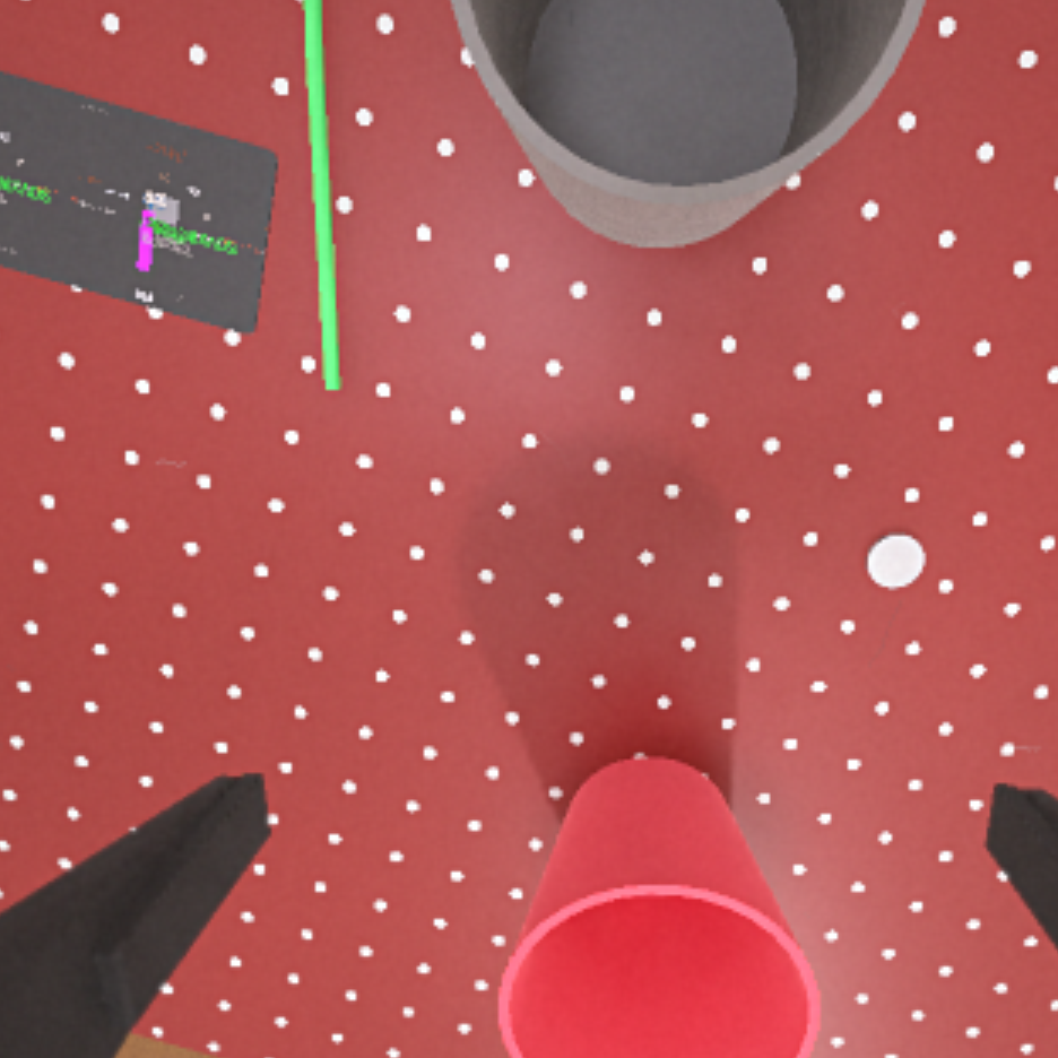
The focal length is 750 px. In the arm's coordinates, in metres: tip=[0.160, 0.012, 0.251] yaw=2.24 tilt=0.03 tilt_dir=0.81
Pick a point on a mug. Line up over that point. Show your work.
Mug: pixel (683, 32)
Spot straight below the gripper: (622, 493)
Error right in the picture ≈ 0.017 m
Error up in the picture ≈ 0.129 m
Picture right, in the arm's axes = (cos(yaw), sin(yaw)) = (cos(2.24), sin(2.24)) = (-0.620, 0.784)
Picture up, in the arm's axes = (-sin(yaw), cos(yaw)) = (-0.784, -0.620)
Move = error right × picture right + error up × picture up = 0.017 × (-0.620, 0.784) + 0.129 × (-0.784, -0.620) = (-0.112, -0.067) m
Goal = tip + move = (0.160, 0.012) + (-0.112, -0.067) = (0.048, -0.055) m
Distance to move = √((-0.112)² + (-0.067)²) = 0.131 m
Lined up to begin with (within 0.02 m)? 0.131 ≥ 0.02, so no
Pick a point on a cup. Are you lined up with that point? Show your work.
Cup: pixel (656, 968)
Spot straight below the gripper: (622, 493)
Error right in the picture ≈ 0.012 m
Error up in the picture ≈ -0.164 m
Picture right, in the arm's axes = (cos(yaw), sin(yaw)) = (cos(2.24), sin(2.24)) = (-0.620, 0.784)
Picture up, in the arm's axes = (-sin(yaw), cos(yaw)) = (-0.784, -0.620)
Move = error right × picture right + error up × picture up = 0.012 × (-0.620, 0.784) + (-0.164) × (-0.784, -0.620) = (0.121, 0.111) m
Goal = tip + move = (0.160, 0.012) + (0.121, 0.111) = (0.281, 0.123) m
Distance to move = √(0.121² + 0.111²) = 0.164 m
Lined up (within 0.02 m)? 0.164 ≥ 0.02, so no
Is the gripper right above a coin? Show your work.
Coin: pixel (896, 561)
Spot straight below the gripper: (622, 493)
Error right in the picture ≈ 0.090 m
Error up in the picture ≈ -0.023 m
Picture right, in the arm's axes = (cos(yaw), sin(yaw)) = (cos(2.24), sin(2.24)) = (-0.620, 0.784)
Picture up, in the arm's axes = (-sin(yaw), cos(yaw)) = (-0.784, -0.620)
Move = error right × picture right + error up × picture up = 0.090 × (-0.620, 0.784) + (-0.023) × (-0.784, -0.620) = (-0.038, 0.085) m
Goal = tip + move = (0.160, 0.012) + (-0.038, 0.085) = (0.122, 0.097) m
Distance to move = √((-0.038)² + 0.085²) = 0.093 m
Lined up (within 0.02 m)? 0.093 ≥ 0.02, so no
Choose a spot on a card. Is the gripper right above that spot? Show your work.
Card: pixel (123, 201)
Spot straight below the gripper: (622, 493)
Error right in the picture ≈ -0.149 m
Error up in the picture ≈ 0.089 m
Picture right, in the arm's axes = (cos(yaw), sin(yaw)) = (cos(2.24), sin(2.24)) = (-0.620, 0.784)
Picture up, in the arm's axes = (-sin(yaw), cos(yaw)) = (-0.784, -0.620)
Move = error right × picture right + error up × picture up = -0.149 × (-0.620, 0.784) + 0.089 × (-0.784, -0.620) = (0.023, -0.172) m
Goal = tip + move = (0.160, 0.012) + (0.023, -0.172) = (0.183, -0.160) m
Distance to move = √(0.023² + (-0.172)²) = 0.174 m
Lined up (within 0.02 m)? 0.174 ≥ 0.02, so no
